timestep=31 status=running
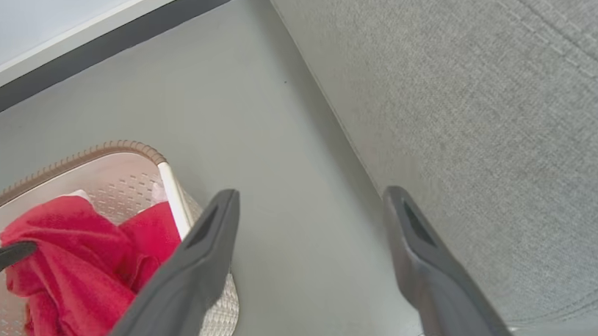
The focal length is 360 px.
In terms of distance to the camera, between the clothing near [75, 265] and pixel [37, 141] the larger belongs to pixel [37, 141].
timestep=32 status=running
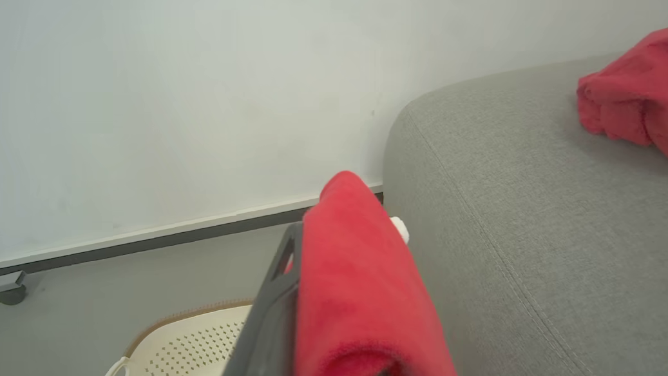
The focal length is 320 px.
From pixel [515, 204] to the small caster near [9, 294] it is 1065 mm.
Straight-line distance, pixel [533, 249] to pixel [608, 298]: 60 mm.
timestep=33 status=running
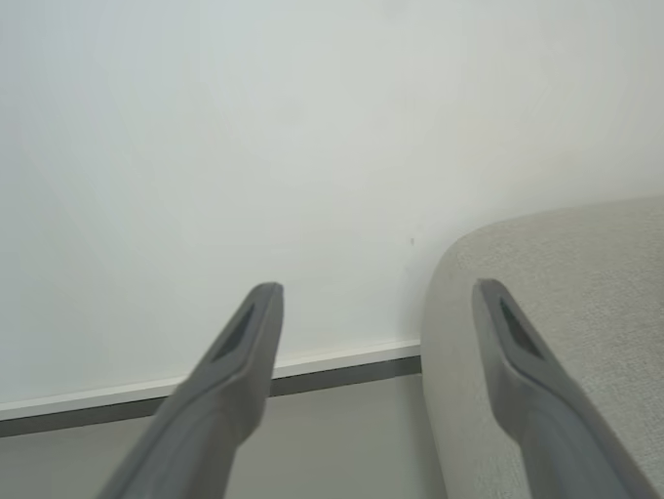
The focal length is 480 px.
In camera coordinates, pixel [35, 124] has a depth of 555 mm.
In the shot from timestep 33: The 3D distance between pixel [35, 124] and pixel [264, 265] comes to 296 mm.
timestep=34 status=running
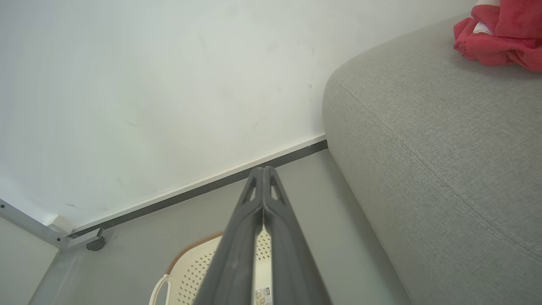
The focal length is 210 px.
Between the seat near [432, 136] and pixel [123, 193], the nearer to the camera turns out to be the seat near [432, 136].
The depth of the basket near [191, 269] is 473 mm.
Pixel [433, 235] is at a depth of 210 mm.
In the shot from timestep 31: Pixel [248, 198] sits 449 mm from the camera.
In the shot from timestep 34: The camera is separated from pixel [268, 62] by 555 mm.
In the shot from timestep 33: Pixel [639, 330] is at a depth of 314 mm.
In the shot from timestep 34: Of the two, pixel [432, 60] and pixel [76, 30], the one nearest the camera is pixel [432, 60].
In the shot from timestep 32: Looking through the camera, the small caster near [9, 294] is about 694 mm away.
